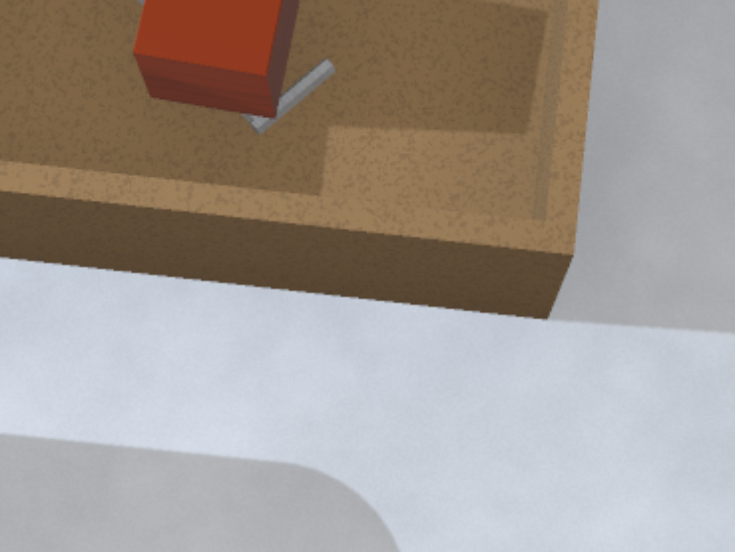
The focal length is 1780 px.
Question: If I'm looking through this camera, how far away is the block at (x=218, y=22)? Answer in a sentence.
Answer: That's 48.4 centimetres.

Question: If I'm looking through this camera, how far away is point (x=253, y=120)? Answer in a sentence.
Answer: That's 51.6 centimetres.

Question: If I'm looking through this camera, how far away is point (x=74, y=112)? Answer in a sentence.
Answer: That's 52.2 centimetres.

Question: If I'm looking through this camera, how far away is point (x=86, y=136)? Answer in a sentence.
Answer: That's 52.0 centimetres.

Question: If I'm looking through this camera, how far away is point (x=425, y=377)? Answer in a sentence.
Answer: That's 50.5 centimetres.

